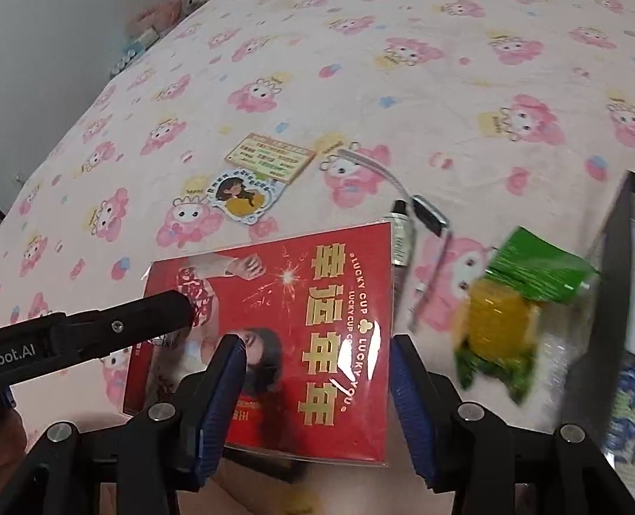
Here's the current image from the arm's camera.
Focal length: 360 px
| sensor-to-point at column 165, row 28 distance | 159.4 centimeters |
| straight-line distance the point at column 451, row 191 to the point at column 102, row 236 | 43.5 centimeters |
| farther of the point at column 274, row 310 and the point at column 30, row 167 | the point at column 30, row 167 |
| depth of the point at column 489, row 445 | 6.4 centimeters |
